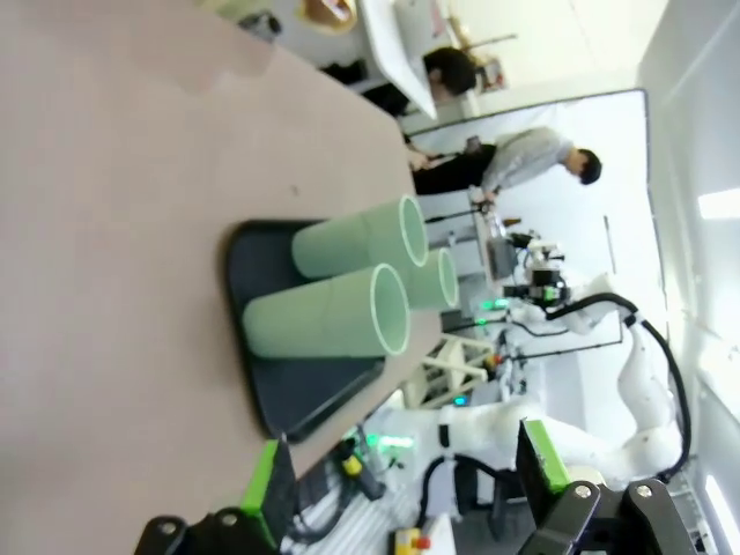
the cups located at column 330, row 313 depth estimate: 0.38 m
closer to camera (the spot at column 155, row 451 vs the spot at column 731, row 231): the spot at column 155, row 451
